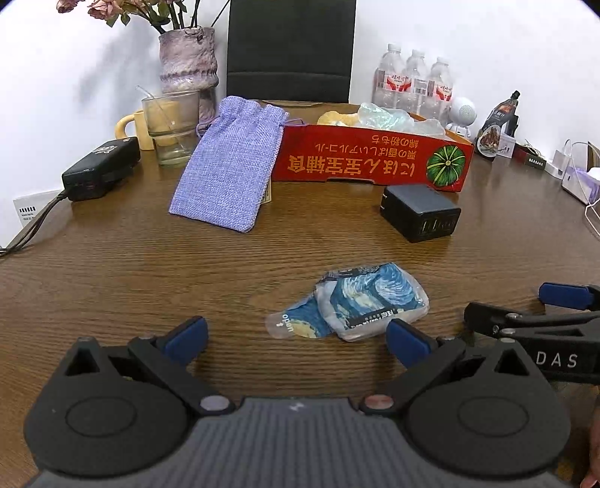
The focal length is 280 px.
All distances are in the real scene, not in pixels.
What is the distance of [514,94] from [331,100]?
1.545 feet

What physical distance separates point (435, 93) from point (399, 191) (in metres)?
0.52

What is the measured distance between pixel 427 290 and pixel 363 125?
27.3cm

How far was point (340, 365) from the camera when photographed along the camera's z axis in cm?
14.1

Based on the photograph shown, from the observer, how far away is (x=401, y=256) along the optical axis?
8.60 inches

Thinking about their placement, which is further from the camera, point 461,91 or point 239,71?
point 461,91

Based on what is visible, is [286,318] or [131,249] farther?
[131,249]

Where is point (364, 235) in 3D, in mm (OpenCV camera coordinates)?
(58, -15, 240)

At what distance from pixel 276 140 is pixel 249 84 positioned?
0.35 m

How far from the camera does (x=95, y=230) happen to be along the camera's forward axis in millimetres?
232

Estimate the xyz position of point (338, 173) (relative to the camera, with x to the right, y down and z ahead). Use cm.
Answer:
(4.7, -9.2, 31.6)

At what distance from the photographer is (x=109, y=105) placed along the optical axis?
561 mm

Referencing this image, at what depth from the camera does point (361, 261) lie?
0.694 ft

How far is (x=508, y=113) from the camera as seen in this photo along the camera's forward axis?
0.46 metres

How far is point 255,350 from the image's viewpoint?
5.77 inches

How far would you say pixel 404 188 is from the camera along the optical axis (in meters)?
0.25

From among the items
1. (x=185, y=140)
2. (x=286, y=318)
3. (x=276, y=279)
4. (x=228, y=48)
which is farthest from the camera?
(x=228, y=48)
